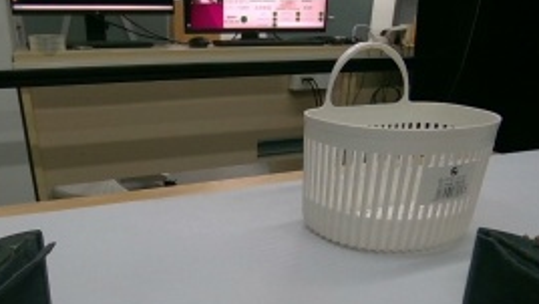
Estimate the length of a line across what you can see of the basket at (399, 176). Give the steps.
Real size ~ 14.5 cm
Edge pixels: (304, 115), (485, 169)
Size in pixels = sqrt((485 - 304)**2 + (169 - 115)**2) = 189 px
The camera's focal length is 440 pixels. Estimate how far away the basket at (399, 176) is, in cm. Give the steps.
Distance = focal length * real size / size in pixels = 440 * 14.5 / 189 = 33.8 cm
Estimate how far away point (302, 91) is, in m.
1.60
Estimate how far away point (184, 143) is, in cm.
154.5
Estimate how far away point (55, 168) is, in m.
1.44
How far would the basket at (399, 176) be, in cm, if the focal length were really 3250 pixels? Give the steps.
Distance = focal length * real size / size in pixels = 3250 * 14.5 / 189 = 249.3 cm
